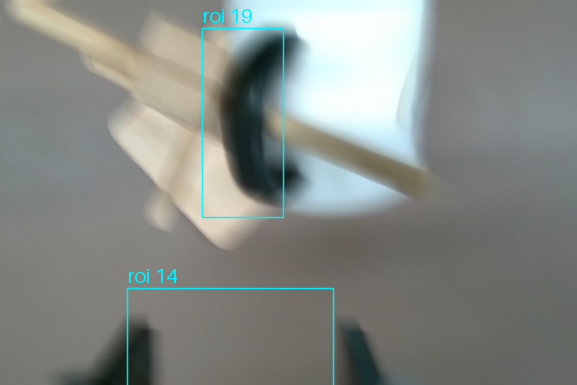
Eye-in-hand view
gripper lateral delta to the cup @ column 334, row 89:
0.033 m to the right
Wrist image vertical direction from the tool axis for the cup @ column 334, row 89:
up
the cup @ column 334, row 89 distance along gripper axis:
0.033 m
